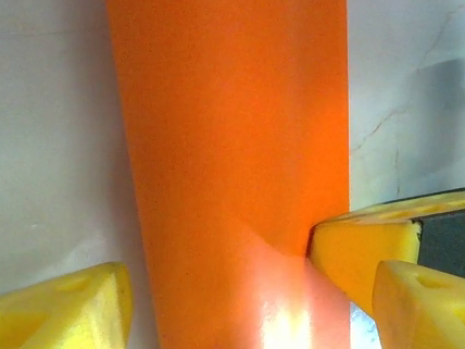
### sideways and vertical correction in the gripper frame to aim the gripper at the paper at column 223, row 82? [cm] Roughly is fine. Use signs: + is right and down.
[-1, -3]

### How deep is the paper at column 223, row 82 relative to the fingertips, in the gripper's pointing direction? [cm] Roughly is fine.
4

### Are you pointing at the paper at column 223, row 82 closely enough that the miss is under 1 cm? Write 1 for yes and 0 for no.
0

